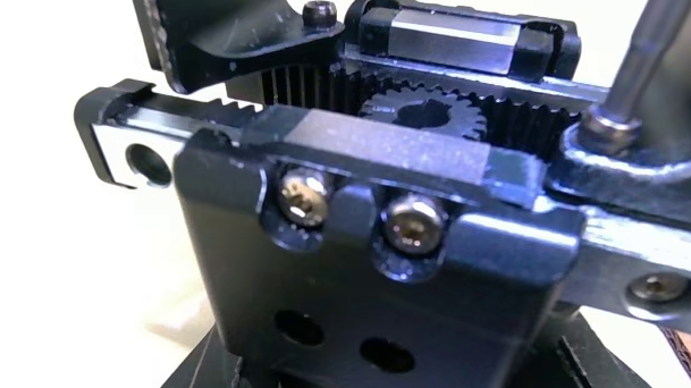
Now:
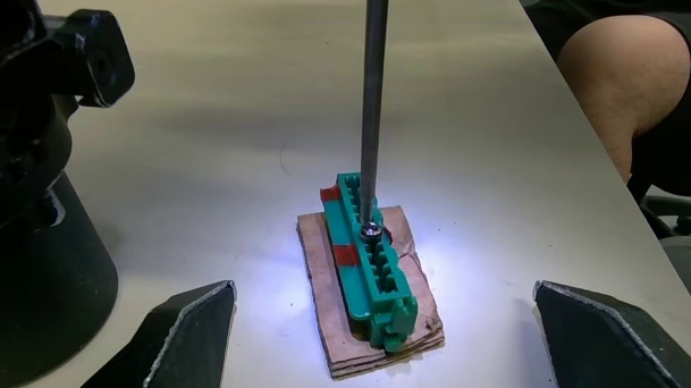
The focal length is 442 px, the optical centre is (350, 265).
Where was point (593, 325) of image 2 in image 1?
on the gripper
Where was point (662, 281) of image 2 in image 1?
out of view
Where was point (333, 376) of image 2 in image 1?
out of view
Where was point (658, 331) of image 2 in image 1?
on the gripper
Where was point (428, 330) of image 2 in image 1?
out of view
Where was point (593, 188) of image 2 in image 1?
out of view
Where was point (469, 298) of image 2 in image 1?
out of view
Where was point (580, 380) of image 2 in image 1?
on the gripper
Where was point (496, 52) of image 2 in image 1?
out of view
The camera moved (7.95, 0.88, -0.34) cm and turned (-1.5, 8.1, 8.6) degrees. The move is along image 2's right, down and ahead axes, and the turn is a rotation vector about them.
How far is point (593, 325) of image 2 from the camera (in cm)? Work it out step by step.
Match in image 1: it moves with the camera, so can't triangulate
Depth by eye ≈ 7.8 cm
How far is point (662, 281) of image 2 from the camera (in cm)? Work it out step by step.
Match in image 1: out of view, so can't triangulate
Depth by eye ≈ 11.3 cm
